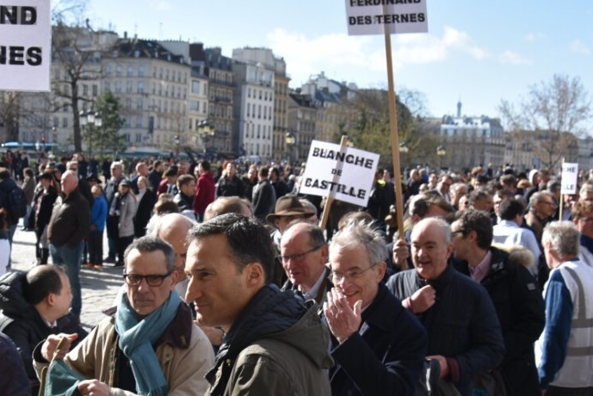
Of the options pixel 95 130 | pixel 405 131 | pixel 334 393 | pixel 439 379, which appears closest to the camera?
pixel 334 393

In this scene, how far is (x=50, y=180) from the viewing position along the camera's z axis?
1469 cm

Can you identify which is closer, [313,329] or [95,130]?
[313,329]

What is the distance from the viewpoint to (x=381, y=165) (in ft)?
175

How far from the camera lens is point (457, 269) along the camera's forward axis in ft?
16.7

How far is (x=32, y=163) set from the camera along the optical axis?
42.8m

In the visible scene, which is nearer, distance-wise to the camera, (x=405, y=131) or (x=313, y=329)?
(x=313, y=329)

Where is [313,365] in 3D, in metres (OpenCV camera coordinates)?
(0.05, 0.47, 2.46)

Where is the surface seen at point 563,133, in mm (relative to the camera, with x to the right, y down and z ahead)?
(18807, -4563, 62236)

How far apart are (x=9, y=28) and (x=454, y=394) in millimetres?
2626

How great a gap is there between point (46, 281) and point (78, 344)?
762mm

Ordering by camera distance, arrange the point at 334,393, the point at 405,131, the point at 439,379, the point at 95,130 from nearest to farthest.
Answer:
the point at 334,393
the point at 439,379
the point at 95,130
the point at 405,131

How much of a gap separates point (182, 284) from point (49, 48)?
2.66 m

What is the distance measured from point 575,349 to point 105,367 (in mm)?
2922

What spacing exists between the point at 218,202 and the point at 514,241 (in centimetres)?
268

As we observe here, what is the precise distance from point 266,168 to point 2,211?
1197cm

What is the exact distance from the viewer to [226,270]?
253cm

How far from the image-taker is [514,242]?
7.23m

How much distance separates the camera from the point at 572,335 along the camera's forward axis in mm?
5186

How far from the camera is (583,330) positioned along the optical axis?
5.19m

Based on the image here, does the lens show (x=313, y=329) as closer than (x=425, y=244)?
Yes

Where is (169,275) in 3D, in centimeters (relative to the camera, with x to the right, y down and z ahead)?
(-52, 32, 361)

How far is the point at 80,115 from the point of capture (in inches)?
2419
